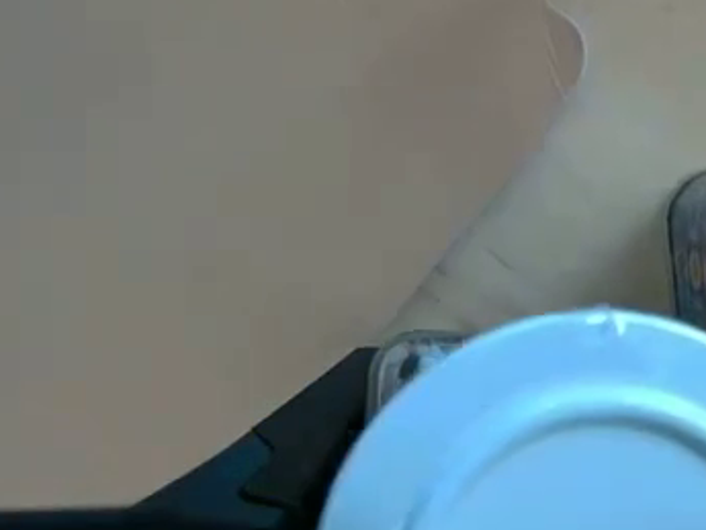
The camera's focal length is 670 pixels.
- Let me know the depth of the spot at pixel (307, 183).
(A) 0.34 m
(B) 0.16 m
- B
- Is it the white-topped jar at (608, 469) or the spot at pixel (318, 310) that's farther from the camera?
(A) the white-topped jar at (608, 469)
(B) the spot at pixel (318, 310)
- B
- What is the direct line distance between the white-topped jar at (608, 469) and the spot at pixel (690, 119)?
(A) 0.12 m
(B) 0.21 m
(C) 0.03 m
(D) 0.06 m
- A
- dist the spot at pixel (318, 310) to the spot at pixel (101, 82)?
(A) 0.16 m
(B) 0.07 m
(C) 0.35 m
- B
